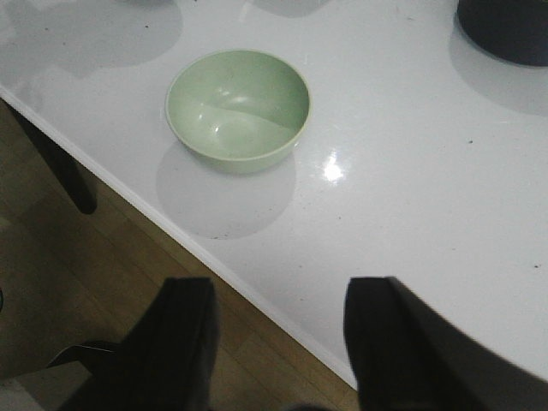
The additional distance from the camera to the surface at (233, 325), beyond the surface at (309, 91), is 72 cm.
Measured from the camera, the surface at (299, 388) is 104 cm away.
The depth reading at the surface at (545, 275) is 37 cm.
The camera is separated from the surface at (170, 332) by 9 cm.
